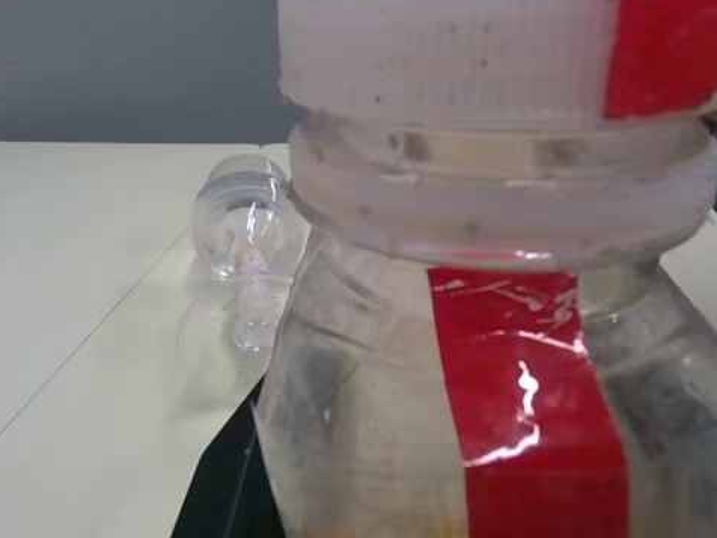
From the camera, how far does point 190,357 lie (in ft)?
1.060

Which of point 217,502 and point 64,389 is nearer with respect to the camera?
point 217,502

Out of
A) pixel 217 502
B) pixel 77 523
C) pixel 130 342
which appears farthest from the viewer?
pixel 130 342

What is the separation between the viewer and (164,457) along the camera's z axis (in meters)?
0.265

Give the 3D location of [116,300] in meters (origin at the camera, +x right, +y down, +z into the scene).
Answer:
(-0.149, 0.020, 0.380)

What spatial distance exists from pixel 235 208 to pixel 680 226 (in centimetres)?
31.8

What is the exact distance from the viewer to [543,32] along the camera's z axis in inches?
2.54

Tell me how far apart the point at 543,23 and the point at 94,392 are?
299 millimetres

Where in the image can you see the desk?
(57,305)

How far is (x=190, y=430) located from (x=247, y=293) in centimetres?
8.7

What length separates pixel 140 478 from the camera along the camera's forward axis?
256 millimetres

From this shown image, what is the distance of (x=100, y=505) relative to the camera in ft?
0.805

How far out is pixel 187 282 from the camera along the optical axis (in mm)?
393

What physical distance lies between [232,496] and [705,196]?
0.062 m

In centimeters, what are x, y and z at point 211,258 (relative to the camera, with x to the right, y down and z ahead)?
(-8.6, -0.6, 36.2)

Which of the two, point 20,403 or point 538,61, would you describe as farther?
point 20,403

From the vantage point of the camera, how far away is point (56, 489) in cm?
25.5

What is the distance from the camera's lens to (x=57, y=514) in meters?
0.243
